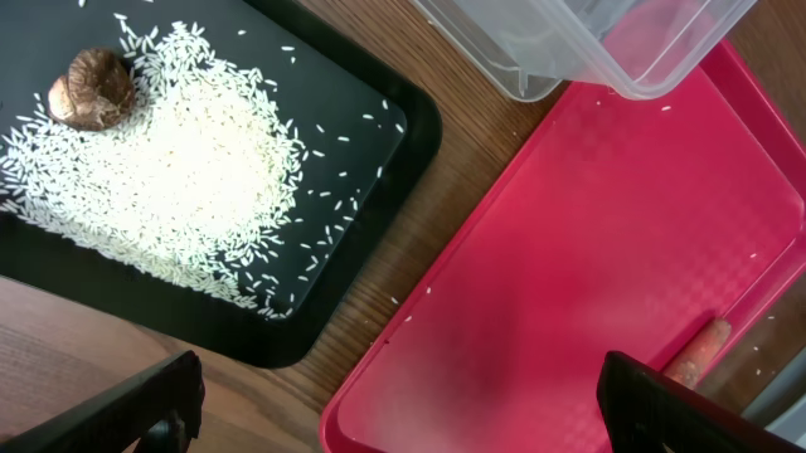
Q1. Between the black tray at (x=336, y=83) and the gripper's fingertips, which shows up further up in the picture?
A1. The black tray at (x=336, y=83)

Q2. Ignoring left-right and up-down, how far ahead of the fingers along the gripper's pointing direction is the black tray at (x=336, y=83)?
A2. Approximately 180 mm

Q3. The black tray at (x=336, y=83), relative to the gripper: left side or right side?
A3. Left

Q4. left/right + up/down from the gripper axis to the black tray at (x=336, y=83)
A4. 39 mm left, 43 mm up

